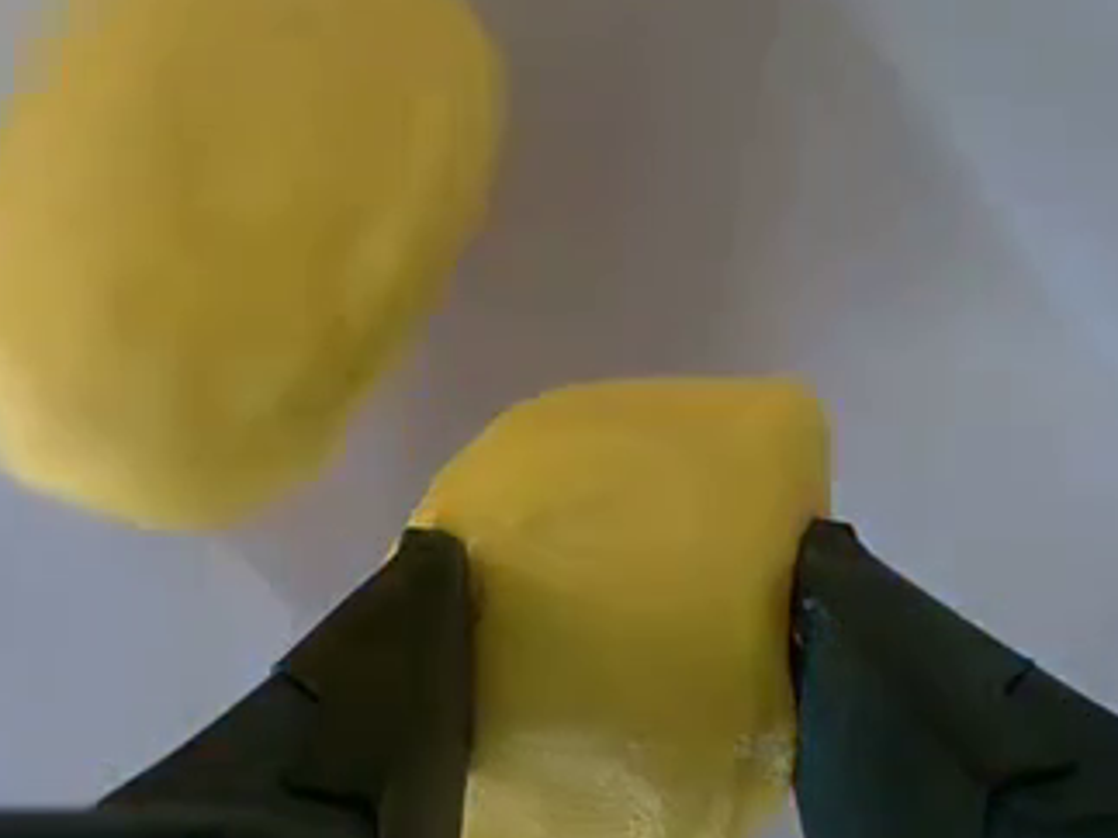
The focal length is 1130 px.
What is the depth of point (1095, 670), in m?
0.179
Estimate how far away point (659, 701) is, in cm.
9.4
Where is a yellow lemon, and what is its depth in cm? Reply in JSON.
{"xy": [216, 212], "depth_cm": 9.6}
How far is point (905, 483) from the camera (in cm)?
16.3
